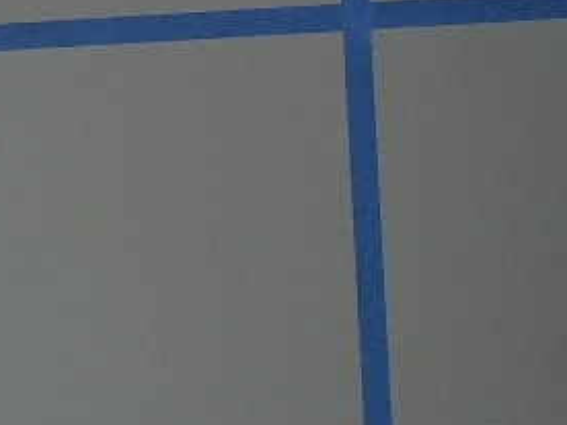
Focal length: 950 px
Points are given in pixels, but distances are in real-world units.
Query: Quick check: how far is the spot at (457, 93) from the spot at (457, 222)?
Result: About 46 mm
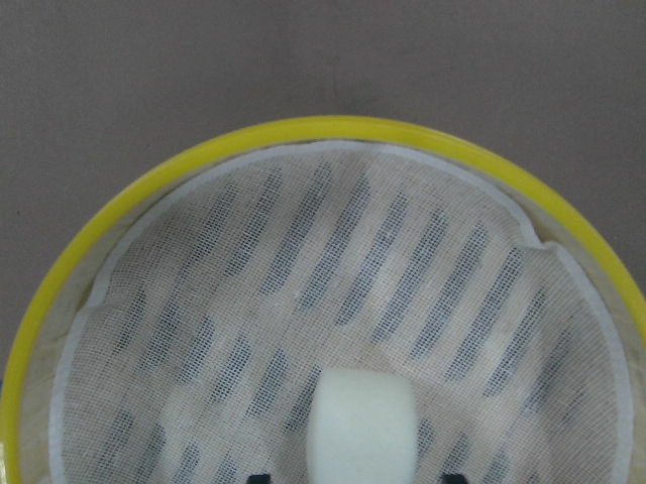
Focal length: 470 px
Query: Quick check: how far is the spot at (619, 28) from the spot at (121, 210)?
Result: About 205 mm
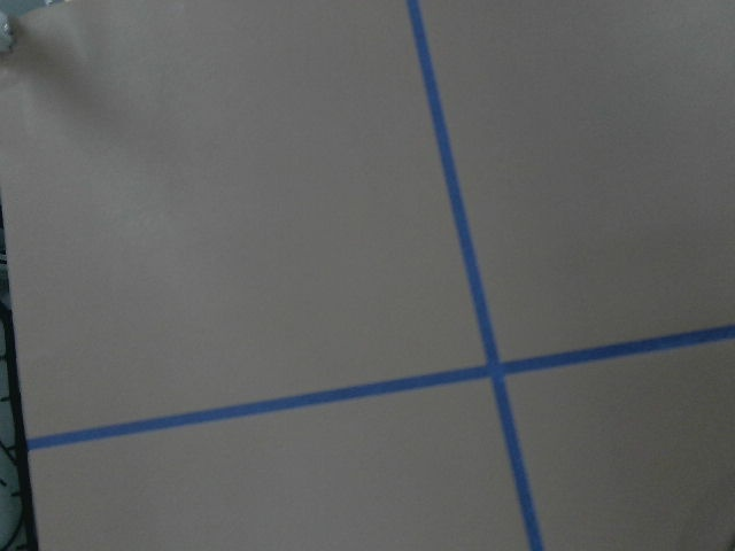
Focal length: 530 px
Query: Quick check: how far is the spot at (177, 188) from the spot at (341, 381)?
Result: About 217 mm
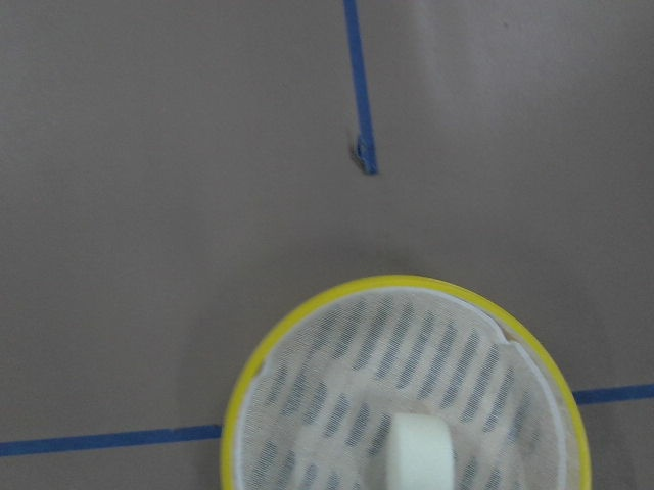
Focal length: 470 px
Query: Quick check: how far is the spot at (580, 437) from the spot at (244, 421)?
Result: About 197 mm
